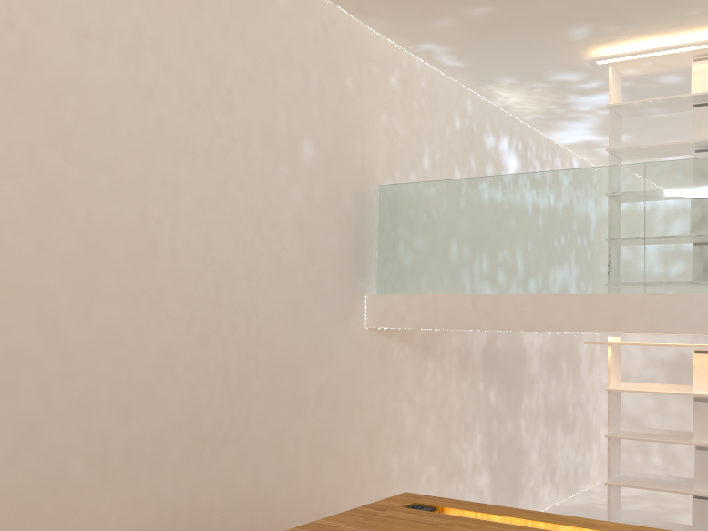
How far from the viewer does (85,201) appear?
361cm

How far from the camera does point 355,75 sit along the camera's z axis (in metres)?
5.44

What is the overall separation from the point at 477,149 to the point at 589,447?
435 cm

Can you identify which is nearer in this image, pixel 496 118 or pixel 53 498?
pixel 53 498

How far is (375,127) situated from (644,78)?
95.0 inches

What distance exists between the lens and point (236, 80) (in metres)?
4.45

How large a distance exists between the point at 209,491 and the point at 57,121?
198cm

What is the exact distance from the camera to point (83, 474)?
3.57m

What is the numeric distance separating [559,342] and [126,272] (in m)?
5.92

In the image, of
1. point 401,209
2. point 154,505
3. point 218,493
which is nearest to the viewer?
point 154,505

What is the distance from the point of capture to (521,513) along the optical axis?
2760 mm

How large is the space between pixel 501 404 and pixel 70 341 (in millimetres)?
4694

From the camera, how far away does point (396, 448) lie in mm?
5783

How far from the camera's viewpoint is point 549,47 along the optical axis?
5833 millimetres

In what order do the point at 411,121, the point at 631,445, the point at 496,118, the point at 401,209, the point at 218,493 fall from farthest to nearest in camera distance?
the point at 631,445
the point at 496,118
the point at 411,121
the point at 401,209
the point at 218,493

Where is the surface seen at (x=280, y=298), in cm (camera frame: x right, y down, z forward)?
(-43, 19, 472)

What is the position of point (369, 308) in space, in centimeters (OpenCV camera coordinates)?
(11, 29, 546)

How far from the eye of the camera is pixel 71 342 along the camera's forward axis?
354cm

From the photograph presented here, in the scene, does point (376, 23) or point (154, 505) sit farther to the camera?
point (376, 23)

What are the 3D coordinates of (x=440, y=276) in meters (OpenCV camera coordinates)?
(0.57, 0.07, 5.30)

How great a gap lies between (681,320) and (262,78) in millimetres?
2693

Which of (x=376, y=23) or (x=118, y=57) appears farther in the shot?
(x=376, y=23)

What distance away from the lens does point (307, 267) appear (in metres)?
4.95
